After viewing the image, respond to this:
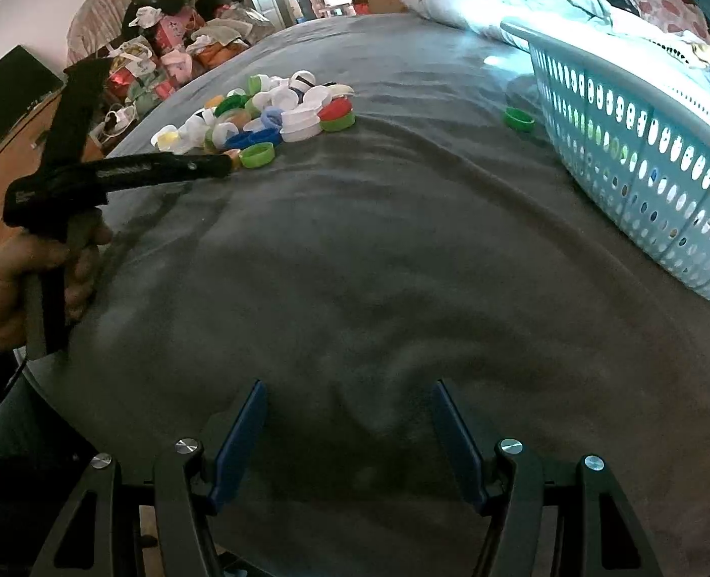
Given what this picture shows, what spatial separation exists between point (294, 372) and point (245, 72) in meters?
0.66

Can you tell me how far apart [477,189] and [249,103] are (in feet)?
0.89

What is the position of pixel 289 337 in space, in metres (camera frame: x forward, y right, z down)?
(0.142, -0.031, 0.023)

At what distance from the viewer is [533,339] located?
0.12 meters

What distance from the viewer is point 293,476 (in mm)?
110

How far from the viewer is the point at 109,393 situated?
0.447 ft

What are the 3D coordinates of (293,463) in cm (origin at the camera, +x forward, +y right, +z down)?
(11.3, -2.5, 7.3)

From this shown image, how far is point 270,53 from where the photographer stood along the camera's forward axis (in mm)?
601

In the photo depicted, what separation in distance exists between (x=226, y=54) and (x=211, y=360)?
177.6 cm

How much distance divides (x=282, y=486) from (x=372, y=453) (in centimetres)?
4.2

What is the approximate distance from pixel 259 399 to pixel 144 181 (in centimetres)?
14.9

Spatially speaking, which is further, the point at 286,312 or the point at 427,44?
the point at 427,44

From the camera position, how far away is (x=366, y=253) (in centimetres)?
16.2

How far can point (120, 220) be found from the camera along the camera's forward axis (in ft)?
0.81

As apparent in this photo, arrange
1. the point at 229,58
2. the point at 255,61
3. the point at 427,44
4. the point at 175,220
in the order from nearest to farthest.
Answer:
1. the point at 175,220
2. the point at 427,44
3. the point at 255,61
4. the point at 229,58

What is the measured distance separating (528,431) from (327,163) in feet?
0.69

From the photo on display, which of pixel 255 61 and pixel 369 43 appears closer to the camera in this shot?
pixel 369 43

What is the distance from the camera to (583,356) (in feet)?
0.37

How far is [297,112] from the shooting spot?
0.24 m

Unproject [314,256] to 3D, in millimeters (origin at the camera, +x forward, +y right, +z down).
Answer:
(165, -22, -17)

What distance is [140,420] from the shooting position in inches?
4.91

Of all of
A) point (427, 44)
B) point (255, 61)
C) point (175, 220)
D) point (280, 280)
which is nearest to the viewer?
point (280, 280)
